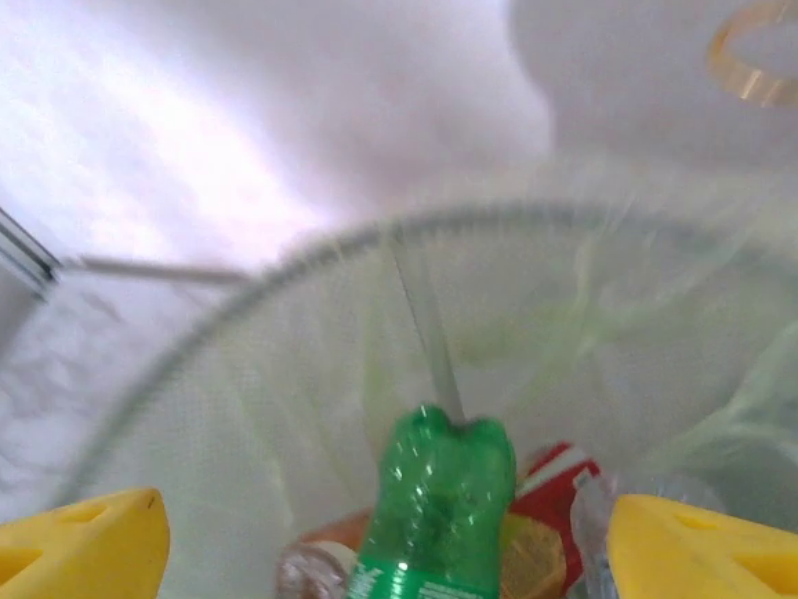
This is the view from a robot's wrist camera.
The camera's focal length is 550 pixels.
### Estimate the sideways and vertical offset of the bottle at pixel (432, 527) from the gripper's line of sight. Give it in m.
Go 0.018m to the right and 0.099m down.

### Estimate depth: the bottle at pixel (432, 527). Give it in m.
Somewhere near 0.218m.

